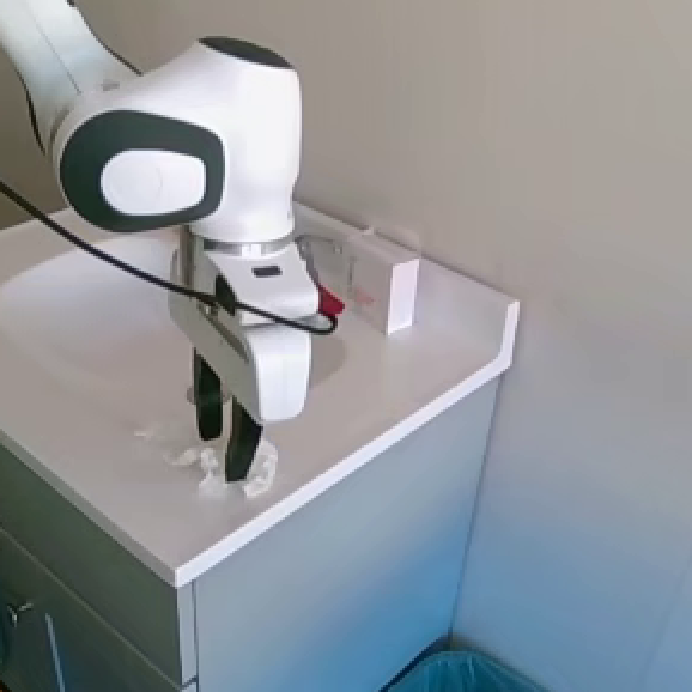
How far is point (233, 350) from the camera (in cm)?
71.4
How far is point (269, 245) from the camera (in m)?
0.68
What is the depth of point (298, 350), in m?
0.68
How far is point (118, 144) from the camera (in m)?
0.60
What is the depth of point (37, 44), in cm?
66.5
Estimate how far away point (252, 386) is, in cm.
69.0
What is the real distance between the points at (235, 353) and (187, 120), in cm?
17.8
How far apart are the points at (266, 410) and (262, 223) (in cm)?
13.6
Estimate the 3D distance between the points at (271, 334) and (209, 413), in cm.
18.3
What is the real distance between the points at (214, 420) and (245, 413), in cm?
10.7
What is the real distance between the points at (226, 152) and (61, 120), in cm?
11.3
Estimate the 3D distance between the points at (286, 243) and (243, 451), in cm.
17.8
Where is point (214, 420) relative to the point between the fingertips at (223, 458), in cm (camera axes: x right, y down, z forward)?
-1.0, -3.3, 1.6
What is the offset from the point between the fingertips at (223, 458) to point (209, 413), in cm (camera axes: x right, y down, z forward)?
-1.4, -4.0, 0.9
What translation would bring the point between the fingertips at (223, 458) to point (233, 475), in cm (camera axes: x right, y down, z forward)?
1.2, 1.1, -4.1
